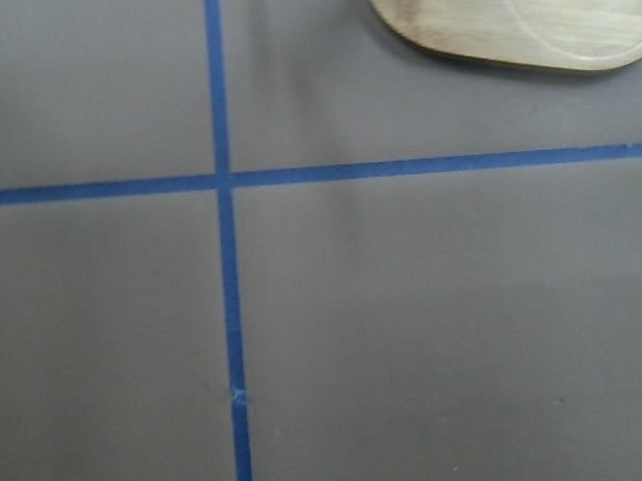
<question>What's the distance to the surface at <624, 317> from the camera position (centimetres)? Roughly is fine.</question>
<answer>About 38 centimetres</answer>
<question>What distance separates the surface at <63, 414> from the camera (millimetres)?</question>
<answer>About 354 millimetres</answer>
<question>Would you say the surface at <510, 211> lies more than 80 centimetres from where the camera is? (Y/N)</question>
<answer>N</answer>
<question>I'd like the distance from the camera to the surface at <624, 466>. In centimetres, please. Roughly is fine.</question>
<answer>About 38 centimetres</answer>
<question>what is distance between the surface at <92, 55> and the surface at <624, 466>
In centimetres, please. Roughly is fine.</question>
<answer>About 43 centimetres</answer>
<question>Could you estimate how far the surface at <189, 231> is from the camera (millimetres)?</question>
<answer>About 358 millimetres</answer>
